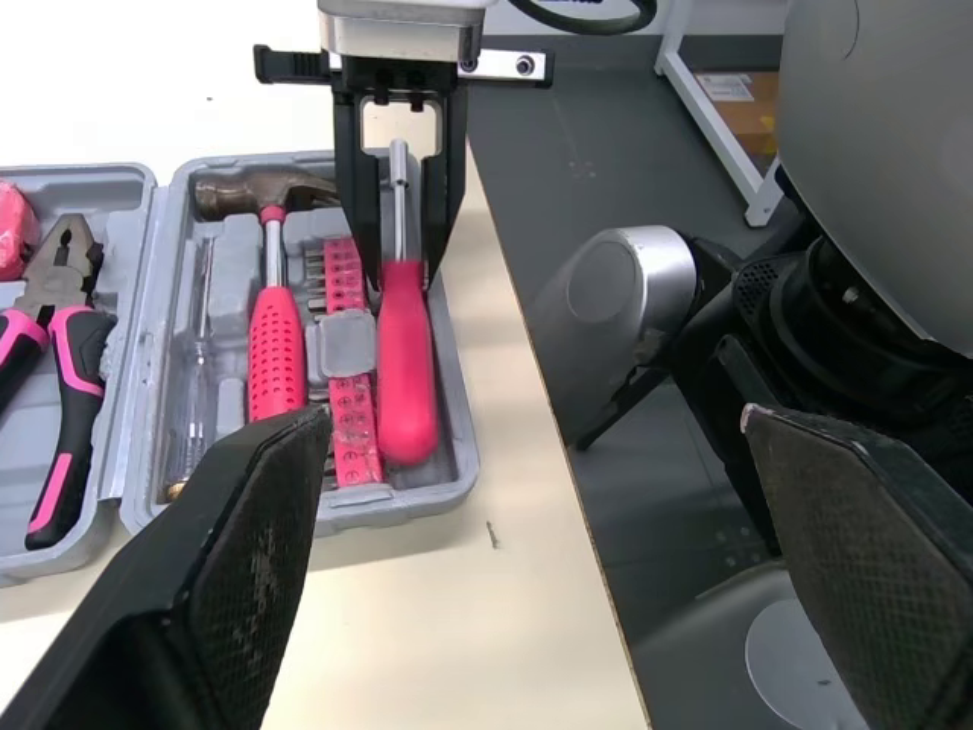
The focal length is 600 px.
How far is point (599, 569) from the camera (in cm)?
21.5
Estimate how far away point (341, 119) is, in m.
0.223
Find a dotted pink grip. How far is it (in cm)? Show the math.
Location: (278, 384)
Edges: (250, 353), (303, 353)
Apparent size = 303 - 250 = 53 px
Actual size: about 2.0 cm
Distance = focal length * actual size / apparent size = 600 * 2.0 / 53 = 22.6 cm
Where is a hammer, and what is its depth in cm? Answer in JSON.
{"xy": [268, 190], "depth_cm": 28.6}
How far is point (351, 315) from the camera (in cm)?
24.5
